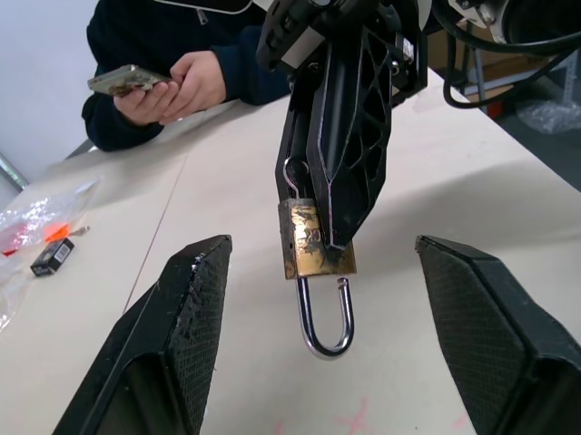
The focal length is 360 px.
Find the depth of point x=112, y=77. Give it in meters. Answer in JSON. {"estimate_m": 0.482}
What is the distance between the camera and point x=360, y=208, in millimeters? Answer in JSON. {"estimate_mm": 112}
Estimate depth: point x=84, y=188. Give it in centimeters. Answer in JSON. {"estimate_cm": 63.2}
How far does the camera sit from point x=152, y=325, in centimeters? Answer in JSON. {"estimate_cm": 6.3}
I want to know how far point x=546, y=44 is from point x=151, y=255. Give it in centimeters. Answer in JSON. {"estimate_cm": 37.7}
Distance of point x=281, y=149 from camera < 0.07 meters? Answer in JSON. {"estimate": false}
